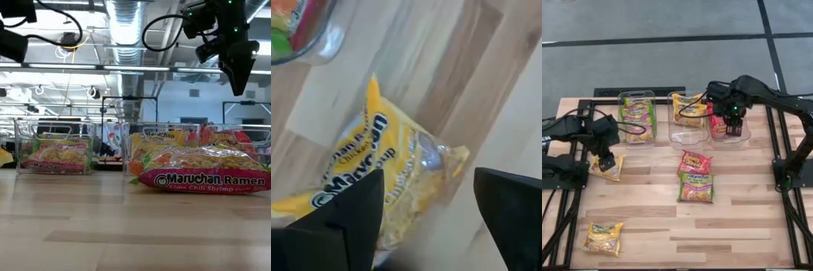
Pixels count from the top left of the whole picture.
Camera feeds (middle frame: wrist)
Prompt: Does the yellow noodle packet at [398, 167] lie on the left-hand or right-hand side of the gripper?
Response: left

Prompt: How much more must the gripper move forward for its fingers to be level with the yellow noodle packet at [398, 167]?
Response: 6.5 centimeters

